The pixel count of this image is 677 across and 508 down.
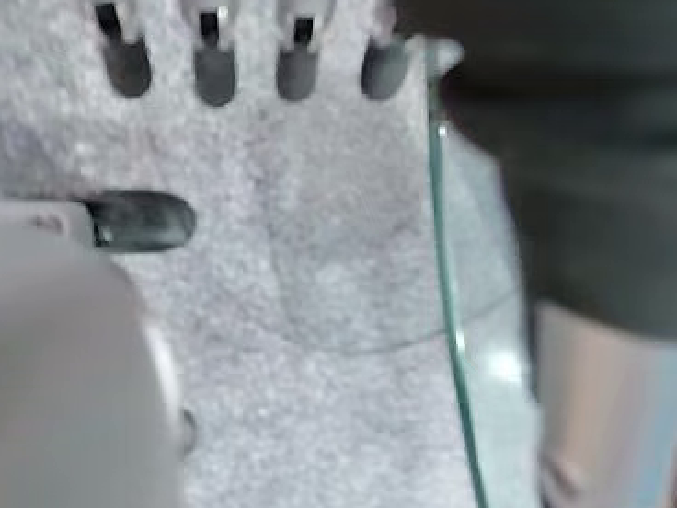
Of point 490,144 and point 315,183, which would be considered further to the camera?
point 315,183

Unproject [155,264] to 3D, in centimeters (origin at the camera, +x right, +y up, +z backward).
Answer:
(-20.7, -1.2, -63.1)

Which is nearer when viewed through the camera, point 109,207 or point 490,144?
point 490,144

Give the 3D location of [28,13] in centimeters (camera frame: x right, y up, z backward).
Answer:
(-32.2, 25.0, -55.6)

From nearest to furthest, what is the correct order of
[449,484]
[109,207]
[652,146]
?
[652,146], [109,207], [449,484]

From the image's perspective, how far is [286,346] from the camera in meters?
0.688

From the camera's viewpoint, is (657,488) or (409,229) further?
(409,229)

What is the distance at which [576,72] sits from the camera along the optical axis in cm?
4.6

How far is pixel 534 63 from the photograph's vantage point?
49 mm

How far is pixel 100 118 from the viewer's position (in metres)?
0.593

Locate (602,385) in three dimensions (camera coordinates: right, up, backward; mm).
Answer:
(22, -11, -54)

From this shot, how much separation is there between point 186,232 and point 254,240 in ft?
0.270

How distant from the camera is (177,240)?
609 millimetres

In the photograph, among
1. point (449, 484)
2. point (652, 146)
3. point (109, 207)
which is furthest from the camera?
point (449, 484)

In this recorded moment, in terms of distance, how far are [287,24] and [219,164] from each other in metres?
0.488

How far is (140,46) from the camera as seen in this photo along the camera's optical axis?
16.5 cm

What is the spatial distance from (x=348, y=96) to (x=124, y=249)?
31.1cm

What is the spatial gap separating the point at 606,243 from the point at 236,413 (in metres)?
0.674

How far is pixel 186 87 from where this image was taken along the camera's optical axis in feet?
2.028

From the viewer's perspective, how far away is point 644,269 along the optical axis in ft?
0.156

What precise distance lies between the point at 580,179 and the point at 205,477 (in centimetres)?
70.9

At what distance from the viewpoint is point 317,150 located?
67.1 cm

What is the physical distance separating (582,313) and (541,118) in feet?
0.055
